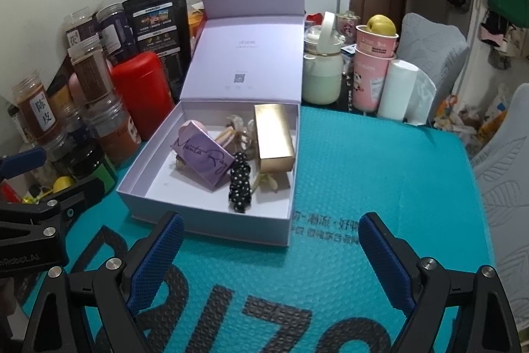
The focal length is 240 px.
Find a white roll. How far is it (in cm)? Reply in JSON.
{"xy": [401, 77], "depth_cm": 38.5}
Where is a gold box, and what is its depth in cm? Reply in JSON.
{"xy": [275, 146], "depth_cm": 30.2}
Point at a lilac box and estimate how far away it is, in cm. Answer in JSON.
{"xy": [249, 51], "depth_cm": 43.3}
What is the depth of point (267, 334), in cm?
18.3
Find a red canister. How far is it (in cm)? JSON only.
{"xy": [138, 79], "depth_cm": 35.0}
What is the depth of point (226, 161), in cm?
32.3
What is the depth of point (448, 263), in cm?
21.4
